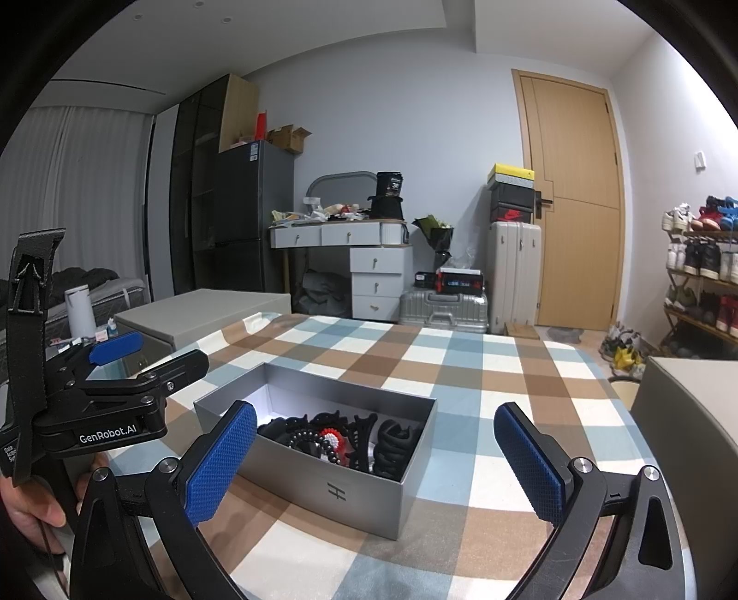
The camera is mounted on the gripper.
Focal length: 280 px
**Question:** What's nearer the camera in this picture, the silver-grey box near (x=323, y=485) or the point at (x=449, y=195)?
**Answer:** The silver-grey box near (x=323, y=485)

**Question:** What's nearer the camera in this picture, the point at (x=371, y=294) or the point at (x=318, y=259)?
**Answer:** The point at (x=371, y=294)

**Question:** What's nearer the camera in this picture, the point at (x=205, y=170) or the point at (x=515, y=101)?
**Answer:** The point at (x=515, y=101)

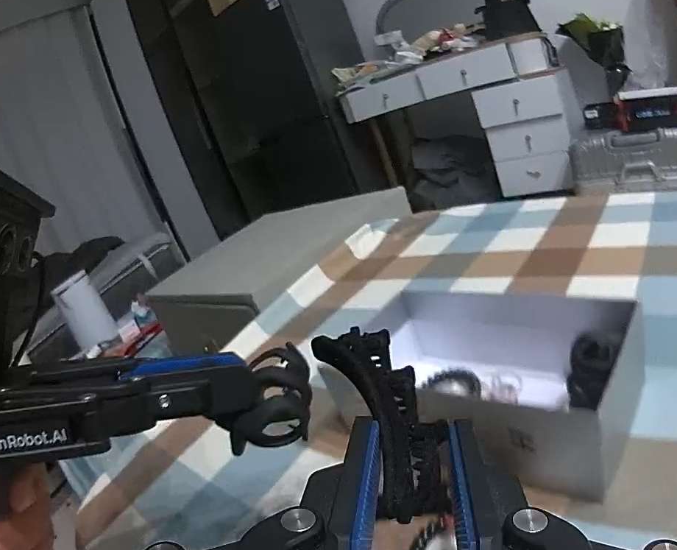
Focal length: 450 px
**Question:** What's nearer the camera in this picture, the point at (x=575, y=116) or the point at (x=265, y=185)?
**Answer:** The point at (x=575, y=116)

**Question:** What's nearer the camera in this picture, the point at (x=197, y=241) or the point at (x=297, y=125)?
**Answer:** The point at (x=297, y=125)

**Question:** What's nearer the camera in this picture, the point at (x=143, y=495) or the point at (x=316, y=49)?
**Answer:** The point at (x=143, y=495)

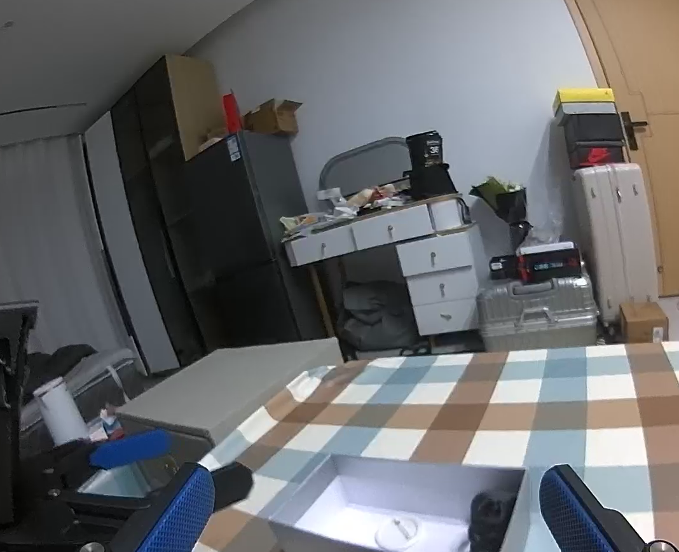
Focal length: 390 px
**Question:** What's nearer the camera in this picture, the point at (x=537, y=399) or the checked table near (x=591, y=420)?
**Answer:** The checked table near (x=591, y=420)

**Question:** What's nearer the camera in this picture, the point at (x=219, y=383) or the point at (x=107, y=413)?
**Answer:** The point at (x=219, y=383)

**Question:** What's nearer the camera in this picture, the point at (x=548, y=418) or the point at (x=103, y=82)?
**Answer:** The point at (x=548, y=418)

